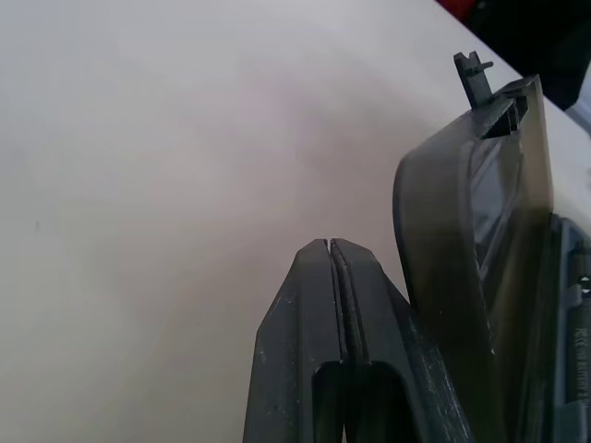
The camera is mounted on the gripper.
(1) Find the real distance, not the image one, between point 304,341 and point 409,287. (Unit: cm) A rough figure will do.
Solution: 3 cm.
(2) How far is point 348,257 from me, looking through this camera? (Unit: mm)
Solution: 78 mm.
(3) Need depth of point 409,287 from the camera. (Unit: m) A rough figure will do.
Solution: 0.08 m.
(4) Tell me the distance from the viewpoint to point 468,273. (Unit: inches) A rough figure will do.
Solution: 3 in.
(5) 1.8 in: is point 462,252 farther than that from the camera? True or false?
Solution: True.
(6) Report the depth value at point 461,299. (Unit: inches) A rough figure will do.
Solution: 3 in.
